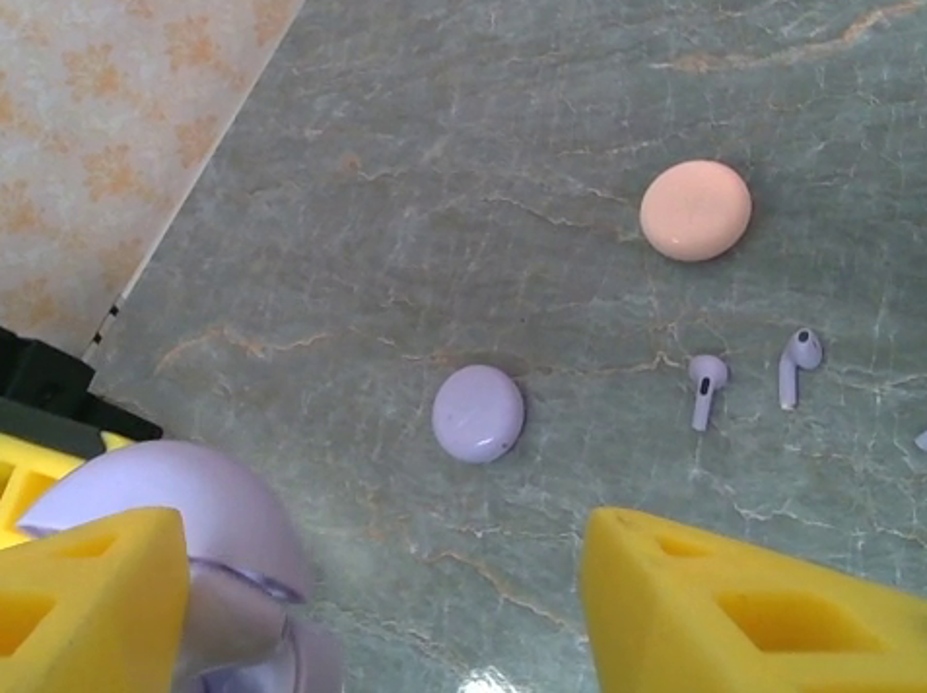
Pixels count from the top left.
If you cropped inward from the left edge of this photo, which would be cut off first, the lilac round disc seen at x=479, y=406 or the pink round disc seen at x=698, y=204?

The lilac round disc

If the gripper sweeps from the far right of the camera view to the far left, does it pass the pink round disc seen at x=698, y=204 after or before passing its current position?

Before

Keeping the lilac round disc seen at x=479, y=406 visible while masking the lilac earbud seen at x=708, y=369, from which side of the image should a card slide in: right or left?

Right

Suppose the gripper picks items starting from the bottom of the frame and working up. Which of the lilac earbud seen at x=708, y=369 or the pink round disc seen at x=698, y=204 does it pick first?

The lilac earbud

